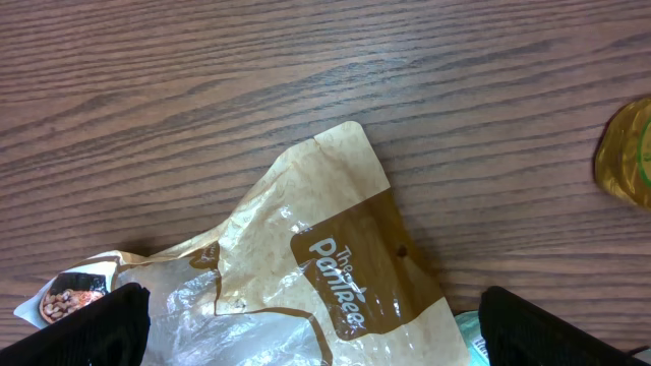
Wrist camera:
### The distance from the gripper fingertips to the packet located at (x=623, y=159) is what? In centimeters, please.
About 17.6 centimeters from the packet located at (x=623, y=159).

